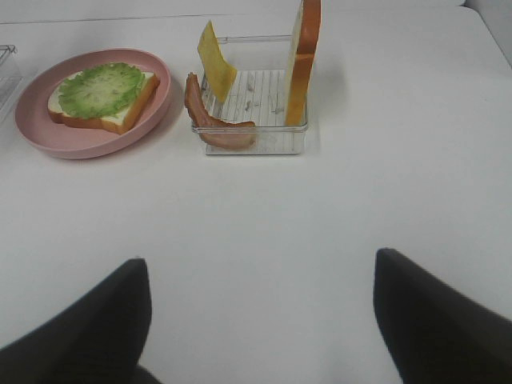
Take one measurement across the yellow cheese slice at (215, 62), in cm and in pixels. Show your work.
Physical span ≈ 8.7 cm
Edges: (201, 34), (229, 90)
Apparent span = √((229 − 201)² + (90 − 34)²) = 63 px
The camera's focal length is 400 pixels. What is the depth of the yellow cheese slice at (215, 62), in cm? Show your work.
Depth = focal length × physical span ÷ apparent span = 400 × 8.7 ÷ 63 = 55.2 cm
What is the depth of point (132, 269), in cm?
10.4
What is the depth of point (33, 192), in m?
0.460
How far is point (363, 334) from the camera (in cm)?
33.7
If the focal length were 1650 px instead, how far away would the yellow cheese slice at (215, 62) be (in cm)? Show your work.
Depth = focal length × physical span ÷ apparent span = 1650 × 8.7 ÷ 63 = 227.9 cm
